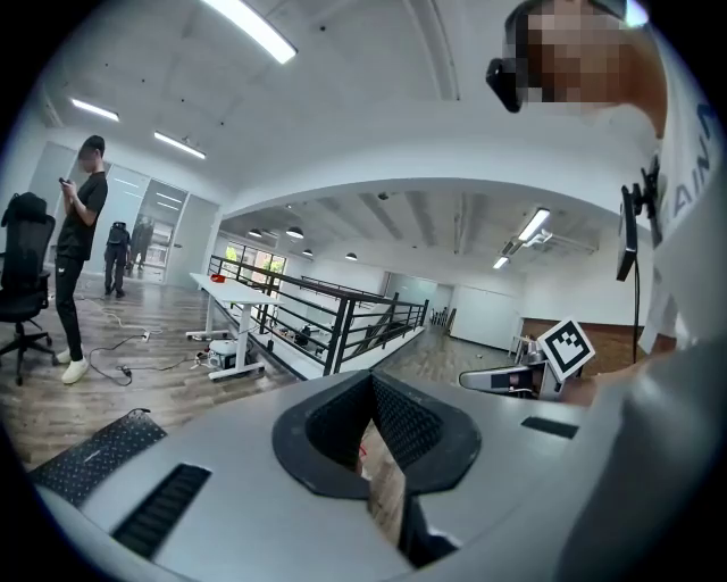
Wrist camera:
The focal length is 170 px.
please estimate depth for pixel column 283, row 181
I'd say 94 inches.
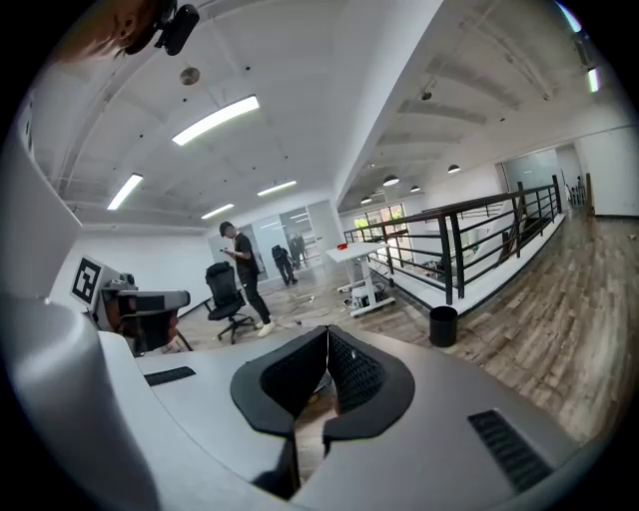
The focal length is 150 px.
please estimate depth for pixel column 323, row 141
I'd say 144 inches.
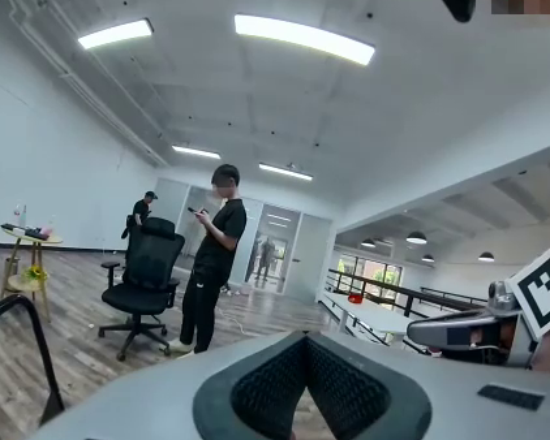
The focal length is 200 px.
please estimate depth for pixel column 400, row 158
I'd say 109 inches.
